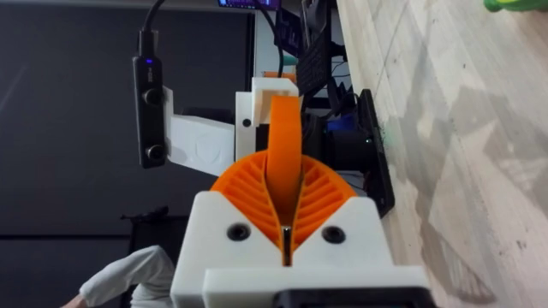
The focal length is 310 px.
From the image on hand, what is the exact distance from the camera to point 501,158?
0.755 ft

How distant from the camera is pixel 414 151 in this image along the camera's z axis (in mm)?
359

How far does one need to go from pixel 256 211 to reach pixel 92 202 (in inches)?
95.94

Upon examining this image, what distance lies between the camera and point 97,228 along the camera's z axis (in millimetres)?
2123

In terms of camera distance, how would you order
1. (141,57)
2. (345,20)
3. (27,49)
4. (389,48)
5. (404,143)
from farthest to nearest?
(27,49), (345,20), (389,48), (404,143), (141,57)

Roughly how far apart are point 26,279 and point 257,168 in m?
2.588

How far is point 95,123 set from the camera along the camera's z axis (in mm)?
2312

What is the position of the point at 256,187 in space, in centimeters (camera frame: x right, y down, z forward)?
(-1.0, 1.7, 14.0)

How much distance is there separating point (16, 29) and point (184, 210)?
1.973m

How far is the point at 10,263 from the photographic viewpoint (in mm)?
2035

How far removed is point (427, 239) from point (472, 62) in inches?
7.17

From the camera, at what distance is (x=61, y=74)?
7.821ft

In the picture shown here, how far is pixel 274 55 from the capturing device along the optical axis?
263.1 centimetres

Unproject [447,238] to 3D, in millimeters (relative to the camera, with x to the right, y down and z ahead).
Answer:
(160, 84, 296)

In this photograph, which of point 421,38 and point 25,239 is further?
point 25,239

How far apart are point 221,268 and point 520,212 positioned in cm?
21.4

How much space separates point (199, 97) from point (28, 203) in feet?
4.557

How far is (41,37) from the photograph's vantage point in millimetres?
2446

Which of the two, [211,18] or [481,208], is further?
[211,18]

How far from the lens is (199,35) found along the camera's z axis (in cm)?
262.8

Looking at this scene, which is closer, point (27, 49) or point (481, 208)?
point (481, 208)

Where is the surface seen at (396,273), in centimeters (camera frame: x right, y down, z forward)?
(3.6, 3.8, 9.5)

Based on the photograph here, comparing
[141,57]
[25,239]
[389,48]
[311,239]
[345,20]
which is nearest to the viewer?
[311,239]
